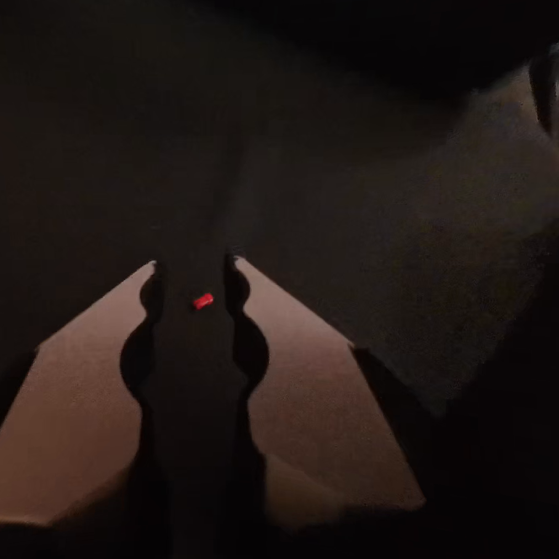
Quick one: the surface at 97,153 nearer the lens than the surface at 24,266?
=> no
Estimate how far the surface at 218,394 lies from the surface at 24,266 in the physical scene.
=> about 0.117 m
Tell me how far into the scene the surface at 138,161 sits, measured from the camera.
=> about 0.257 m
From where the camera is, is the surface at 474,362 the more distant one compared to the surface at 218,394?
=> yes
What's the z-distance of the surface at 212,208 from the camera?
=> about 0.263 m
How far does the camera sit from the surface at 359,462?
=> about 0.073 m
